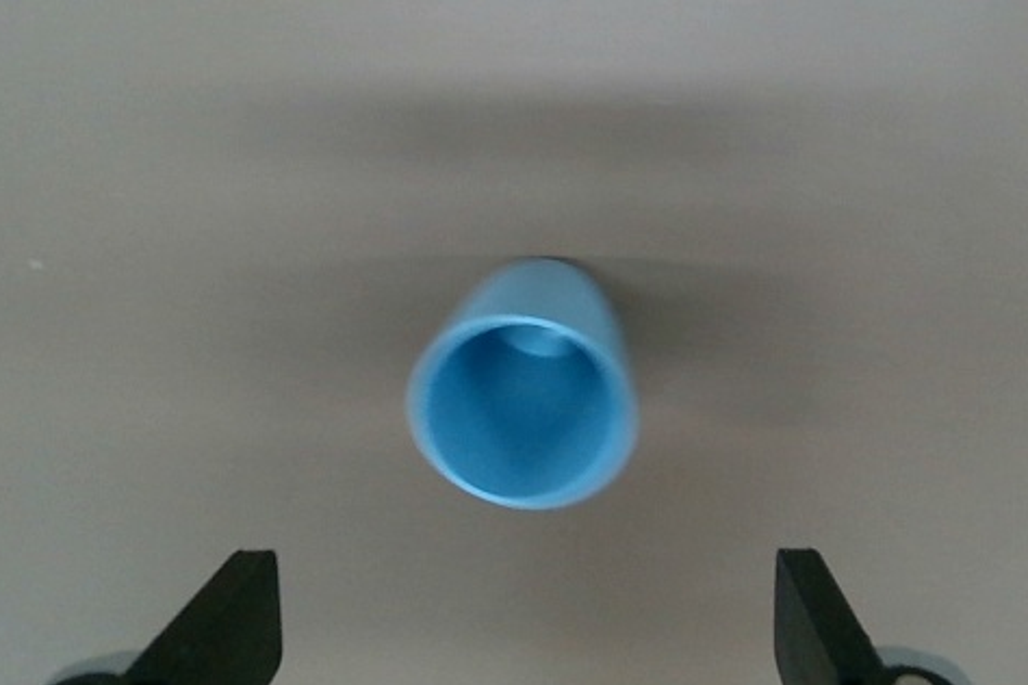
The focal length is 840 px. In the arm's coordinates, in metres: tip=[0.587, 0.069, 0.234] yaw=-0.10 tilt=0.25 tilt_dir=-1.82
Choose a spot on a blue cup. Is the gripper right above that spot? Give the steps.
Blue cup: at (521, 393)
Where the gripper would land: (580, 214)
Gap right in the image ≈ -0.028 m
Gap up in the image ≈ -0.079 m
Image right, in the arm's axes = (cos(yaw), sin(yaw)) = (cos(-0.10), sin(-0.10)) = (0.995, -0.100)
Image up, in the arm's axes = (-sin(yaw), cos(yaw)) = (0.100, 0.995)
Move = gap right × image right + gap up × image up = -0.028 × (0.995, -0.100) + (-0.079) × (0.100, 0.995) = (-0.036, -0.076) m
New position = tip + move = (0.587, 0.069) + (-0.036, -0.076) = (0.551, -0.007) m
Length of the move = √((-0.036)² + (-0.076)²) = 0.084 m
Lined up (within 0.02 m)? 0.084 ≥ 0.02, so no
